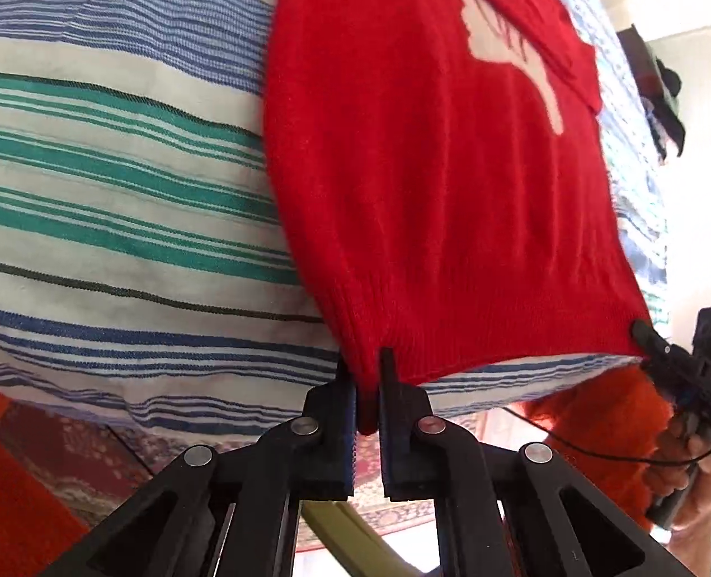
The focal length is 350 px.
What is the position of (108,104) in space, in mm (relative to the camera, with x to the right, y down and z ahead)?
(-87, -62, 85)

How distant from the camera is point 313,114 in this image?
0.399 feet

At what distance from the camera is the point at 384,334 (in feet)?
0.443

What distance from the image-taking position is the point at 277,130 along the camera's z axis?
0.373ft

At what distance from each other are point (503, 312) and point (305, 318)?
10.8cm

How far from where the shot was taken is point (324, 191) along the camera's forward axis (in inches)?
4.85

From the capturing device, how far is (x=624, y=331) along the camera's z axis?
0.705 ft

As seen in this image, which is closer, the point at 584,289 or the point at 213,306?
the point at 213,306

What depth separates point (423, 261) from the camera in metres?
0.147

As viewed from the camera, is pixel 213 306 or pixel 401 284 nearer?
pixel 213 306

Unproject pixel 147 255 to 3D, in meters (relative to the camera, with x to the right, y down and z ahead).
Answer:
(-0.070, -0.010, 0.101)

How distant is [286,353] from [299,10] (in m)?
0.149

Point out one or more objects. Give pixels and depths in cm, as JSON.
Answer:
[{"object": "striped bedspread", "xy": [88, 150], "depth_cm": 8.4}, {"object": "red sweater", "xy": [424, 189], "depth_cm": 14.4}]

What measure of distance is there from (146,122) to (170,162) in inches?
0.72

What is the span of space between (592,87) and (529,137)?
0.249 meters

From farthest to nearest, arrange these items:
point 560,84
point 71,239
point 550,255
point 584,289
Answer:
point 560,84
point 584,289
point 550,255
point 71,239

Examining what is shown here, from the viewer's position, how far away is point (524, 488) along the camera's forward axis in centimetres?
5.9

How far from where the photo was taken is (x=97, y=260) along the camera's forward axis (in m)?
0.091
